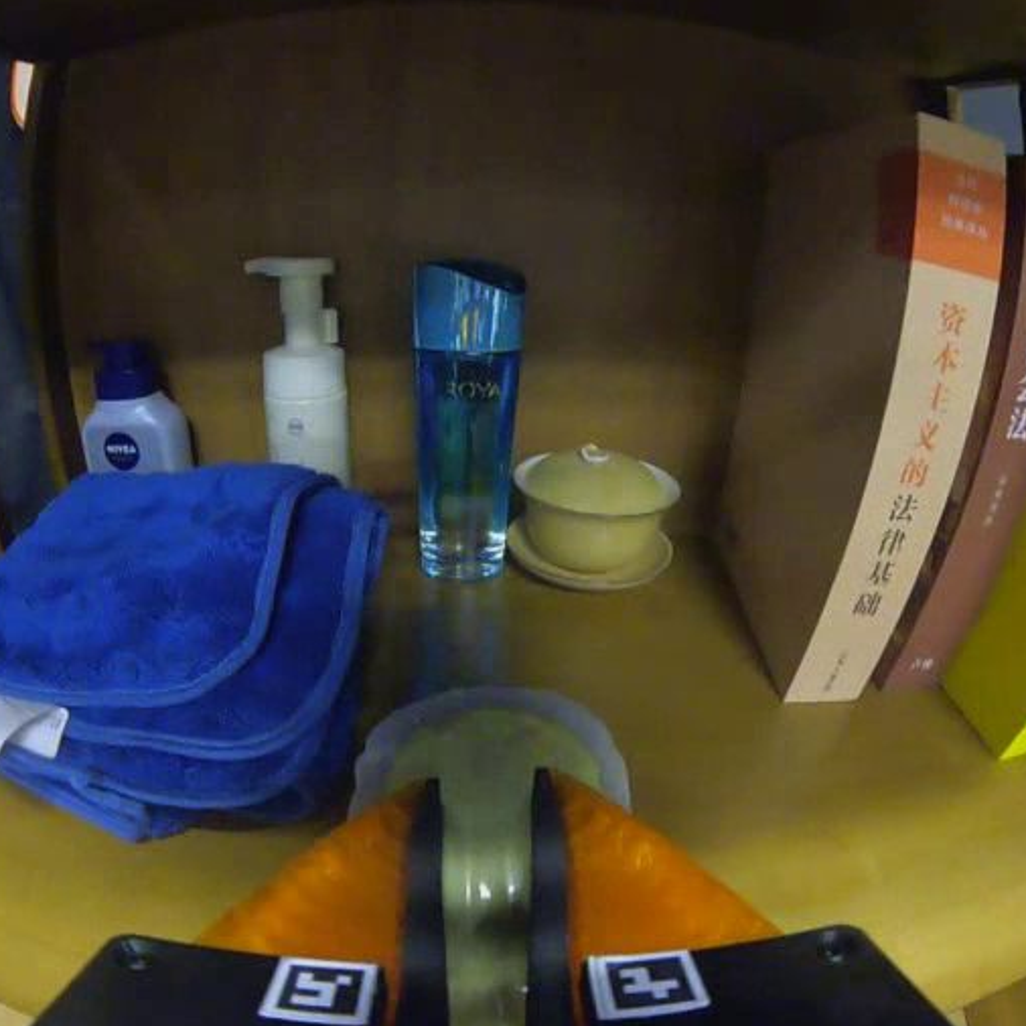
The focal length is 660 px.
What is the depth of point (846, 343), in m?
0.227
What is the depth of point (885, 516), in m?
0.218
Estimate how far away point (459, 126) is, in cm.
29.6
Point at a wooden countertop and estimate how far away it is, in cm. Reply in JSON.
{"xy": [848, 822], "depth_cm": 19.5}
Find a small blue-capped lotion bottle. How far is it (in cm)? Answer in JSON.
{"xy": [136, 414], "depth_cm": 33.8}
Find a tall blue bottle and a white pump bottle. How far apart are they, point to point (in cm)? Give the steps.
Tall blue bottle: pixel (467, 414), depth: about 31.5 cm
White pump bottle: pixel (309, 376), depth: about 33.3 cm
Offset in the image plane: about 8.8 cm
Depth offset = 33.3 - 31.5 = 1.8 cm
Total distance = sqrt(offset in the image plane^2 + depth offset^2) = sqrt(8.8^2 + 1.8^2) = 9.0 cm
